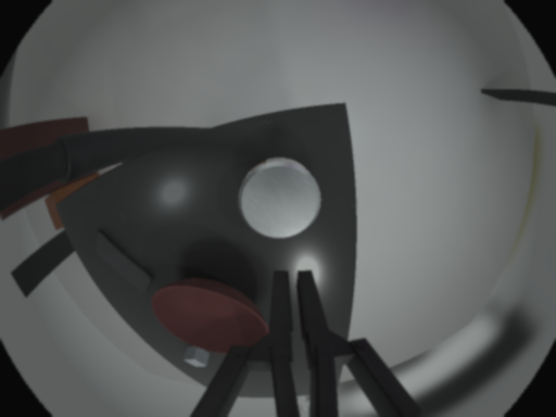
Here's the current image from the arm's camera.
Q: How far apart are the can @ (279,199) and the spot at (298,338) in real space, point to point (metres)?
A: 0.331 metres
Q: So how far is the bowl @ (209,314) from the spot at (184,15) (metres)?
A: 1.600 metres
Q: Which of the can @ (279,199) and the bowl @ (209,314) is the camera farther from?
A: the bowl
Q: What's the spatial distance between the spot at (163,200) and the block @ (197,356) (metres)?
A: 0.401 metres
